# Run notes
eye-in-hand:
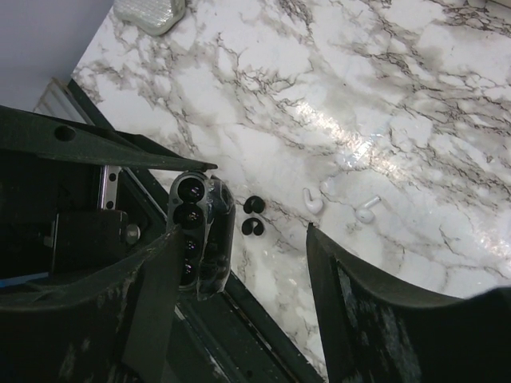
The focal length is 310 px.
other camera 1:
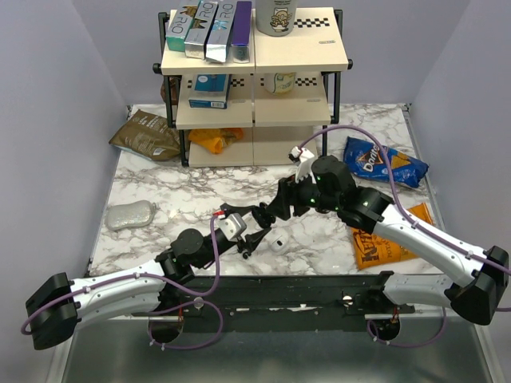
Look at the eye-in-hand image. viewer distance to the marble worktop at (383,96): 34 cm
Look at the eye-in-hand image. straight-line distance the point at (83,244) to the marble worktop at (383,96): 31 cm
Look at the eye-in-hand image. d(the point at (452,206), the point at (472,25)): 18 cm
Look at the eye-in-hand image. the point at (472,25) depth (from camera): 31 cm
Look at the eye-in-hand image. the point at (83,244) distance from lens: 20 cm
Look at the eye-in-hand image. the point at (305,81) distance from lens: 38 cm
